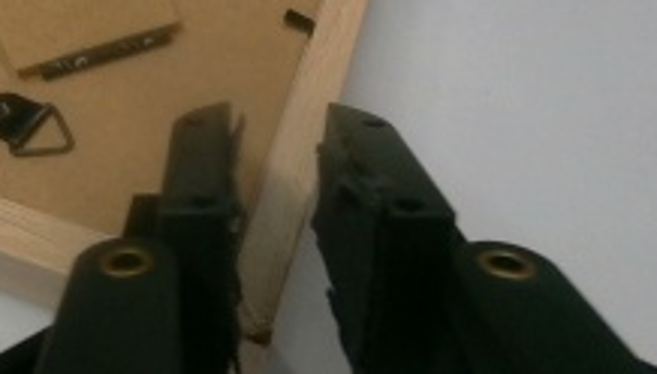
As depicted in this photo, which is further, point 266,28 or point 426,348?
point 266,28

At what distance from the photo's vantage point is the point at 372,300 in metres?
0.074

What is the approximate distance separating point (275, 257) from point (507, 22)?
12.2 cm

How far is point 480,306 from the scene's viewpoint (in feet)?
0.217

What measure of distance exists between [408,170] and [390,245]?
1.3 centimetres

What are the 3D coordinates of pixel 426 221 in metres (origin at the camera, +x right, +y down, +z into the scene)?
(0.010, 0.003, 0.072)

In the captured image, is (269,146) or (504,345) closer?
(504,345)

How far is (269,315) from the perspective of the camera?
92mm

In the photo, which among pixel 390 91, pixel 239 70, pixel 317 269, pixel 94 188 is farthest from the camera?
pixel 390 91

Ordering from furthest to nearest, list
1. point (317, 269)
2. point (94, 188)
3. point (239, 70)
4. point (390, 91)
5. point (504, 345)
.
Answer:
point (390, 91)
point (317, 269)
point (239, 70)
point (94, 188)
point (504, 345)

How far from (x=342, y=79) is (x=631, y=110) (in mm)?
95

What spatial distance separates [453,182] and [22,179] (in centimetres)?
9.7

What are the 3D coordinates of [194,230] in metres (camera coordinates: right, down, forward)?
(-0.015, 0.005, 0.072)

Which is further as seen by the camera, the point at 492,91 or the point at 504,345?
the point at 492,91

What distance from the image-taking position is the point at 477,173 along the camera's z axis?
0.160 metres

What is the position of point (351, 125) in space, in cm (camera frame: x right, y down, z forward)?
(0.3, -0.9, 9.3)

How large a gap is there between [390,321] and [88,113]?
66mm

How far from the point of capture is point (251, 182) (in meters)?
0.104

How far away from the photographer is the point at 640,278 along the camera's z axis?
0.153m

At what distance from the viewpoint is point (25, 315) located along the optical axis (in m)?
0.122

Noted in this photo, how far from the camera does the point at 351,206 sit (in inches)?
3.11

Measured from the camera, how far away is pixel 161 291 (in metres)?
0.063

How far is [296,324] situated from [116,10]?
7.3 cm
